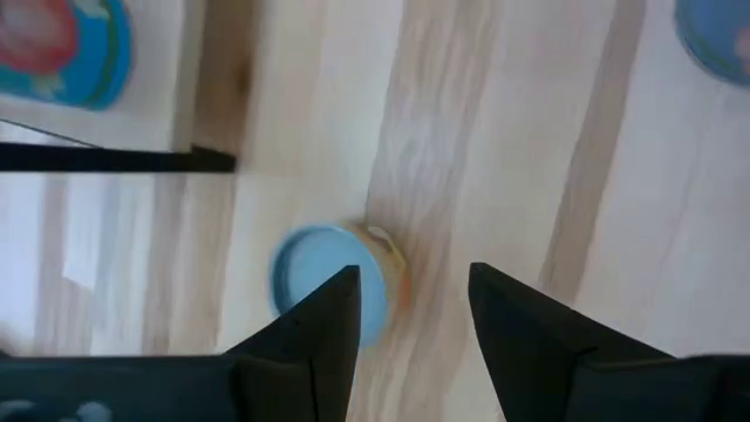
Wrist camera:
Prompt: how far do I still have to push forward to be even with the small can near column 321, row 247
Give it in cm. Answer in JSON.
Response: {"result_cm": 6.4}

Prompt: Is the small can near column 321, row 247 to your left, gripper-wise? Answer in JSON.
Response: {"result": true}

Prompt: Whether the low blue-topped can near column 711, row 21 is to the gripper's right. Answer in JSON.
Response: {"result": true}

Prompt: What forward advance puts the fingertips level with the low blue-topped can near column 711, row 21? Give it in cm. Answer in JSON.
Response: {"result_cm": 4.9}

